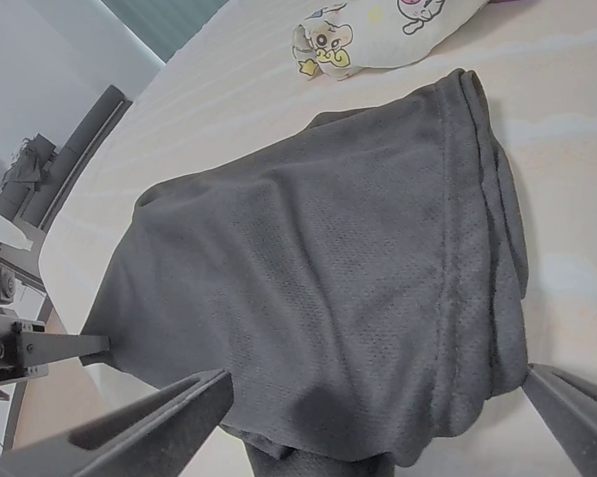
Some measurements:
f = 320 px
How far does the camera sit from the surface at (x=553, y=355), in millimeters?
82 mm.
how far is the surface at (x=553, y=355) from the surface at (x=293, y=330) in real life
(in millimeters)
95 mm.
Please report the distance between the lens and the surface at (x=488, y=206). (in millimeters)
107 mm.
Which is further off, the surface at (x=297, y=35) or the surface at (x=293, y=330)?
The surface at (x=297, y=35).
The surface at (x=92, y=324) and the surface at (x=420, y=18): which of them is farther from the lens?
The surface at (x=92, y=324).
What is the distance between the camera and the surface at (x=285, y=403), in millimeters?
105 mm.
